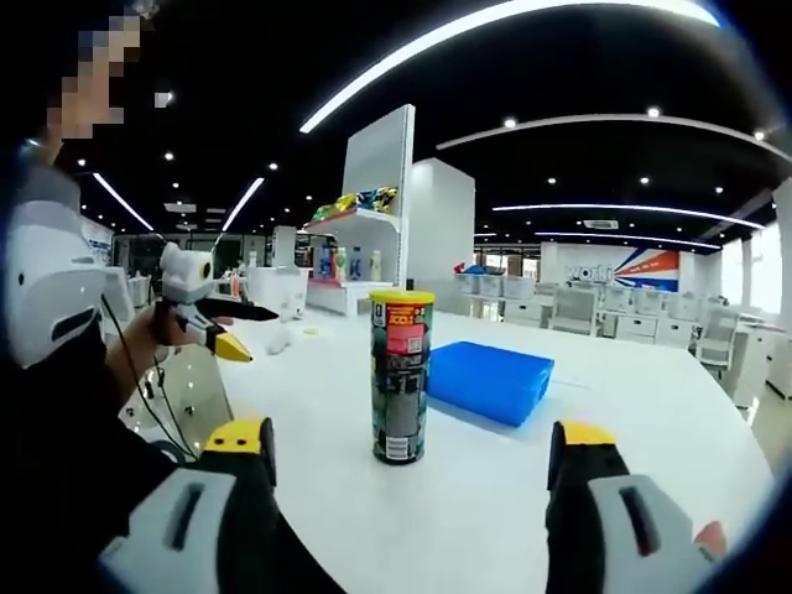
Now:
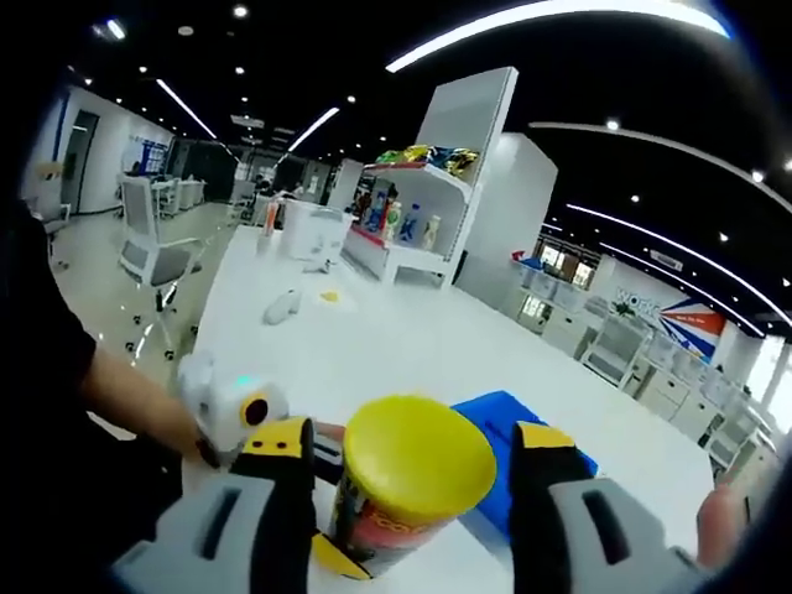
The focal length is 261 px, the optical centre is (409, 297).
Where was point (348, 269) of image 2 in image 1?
[315, 314]
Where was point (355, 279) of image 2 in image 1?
[325, 318]
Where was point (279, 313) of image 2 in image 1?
[278, 345]
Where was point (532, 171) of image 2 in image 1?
[451, 188]
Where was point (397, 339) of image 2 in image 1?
hidden
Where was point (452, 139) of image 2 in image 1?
[372, 181]
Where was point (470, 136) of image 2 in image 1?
[387, 174]
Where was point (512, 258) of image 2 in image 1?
[455, 271]
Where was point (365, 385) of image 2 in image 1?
[362, 370]
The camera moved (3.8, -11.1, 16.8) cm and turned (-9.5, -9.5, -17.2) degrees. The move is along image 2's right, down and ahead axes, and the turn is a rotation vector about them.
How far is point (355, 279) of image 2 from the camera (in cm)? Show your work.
In image 1: (325, 318)
Lens distortion: small
Corrected for the turn = (325, 318) rotated by (9.5, 9.5, 17.2) degrees = (374, 257)
Shift in y = 257 − 279 = -22 px
Pixels from centre = 257 − 297 = -40 px
Depth = (focal length × move down − pixels from centre × move ahead) ÷ shift = (261 × (-11.1) − (-40) × 16.8) ÷ (-22) = (-2897.1 − (-672)) ÷ (-22) = -2225.1 ÷ (-22) = 101.1 cm
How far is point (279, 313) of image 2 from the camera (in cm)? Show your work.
In image 1: (278, 345)
Lens distortion: too large to triangulate
Depth by eye ≈ 53.6 cm
